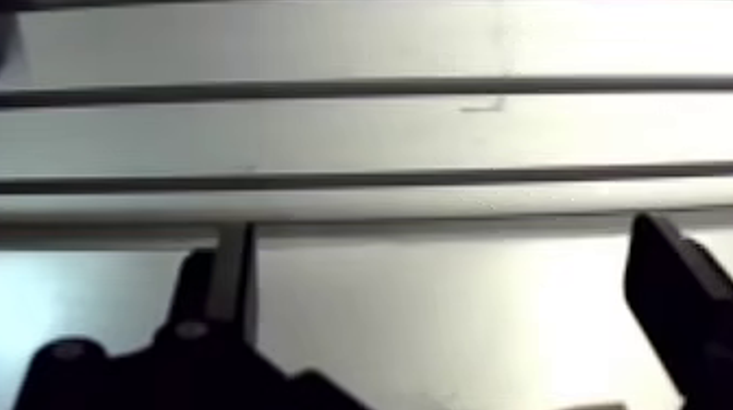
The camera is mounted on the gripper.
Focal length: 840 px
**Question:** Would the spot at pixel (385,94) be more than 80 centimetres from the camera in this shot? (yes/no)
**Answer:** No.

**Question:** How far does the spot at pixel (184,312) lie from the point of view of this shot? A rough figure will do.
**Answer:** About 13 centimetres.

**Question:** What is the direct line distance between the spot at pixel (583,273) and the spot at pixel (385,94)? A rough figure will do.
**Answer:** About 15 centimetres.

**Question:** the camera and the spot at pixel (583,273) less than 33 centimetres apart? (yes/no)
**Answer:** No.

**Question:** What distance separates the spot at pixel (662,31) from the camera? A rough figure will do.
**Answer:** About 38 centimetres.

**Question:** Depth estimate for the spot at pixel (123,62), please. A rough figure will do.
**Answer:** About 37 centimetres.

